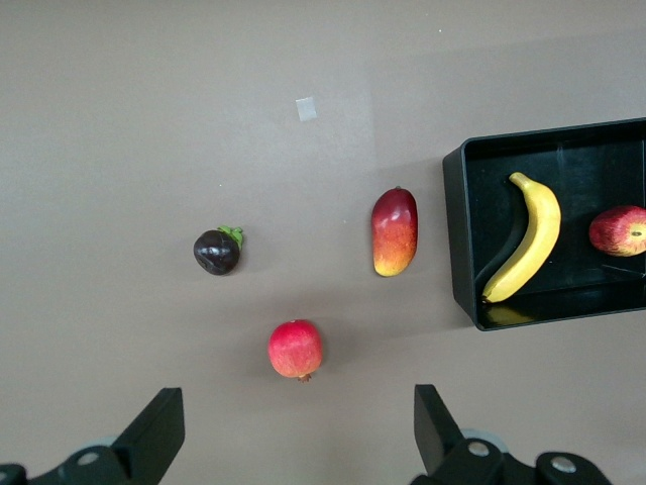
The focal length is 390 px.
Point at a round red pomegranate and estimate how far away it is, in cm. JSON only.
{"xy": [295, 349], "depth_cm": 53.1}
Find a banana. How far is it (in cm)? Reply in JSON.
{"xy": [535, 248], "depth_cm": 54.7}
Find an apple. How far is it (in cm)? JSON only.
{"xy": [618, 231], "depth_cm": 52.8}
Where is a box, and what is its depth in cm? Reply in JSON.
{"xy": [590, 164], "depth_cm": 57.2}
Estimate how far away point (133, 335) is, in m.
0.582
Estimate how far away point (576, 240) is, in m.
0.588
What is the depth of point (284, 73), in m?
0.539
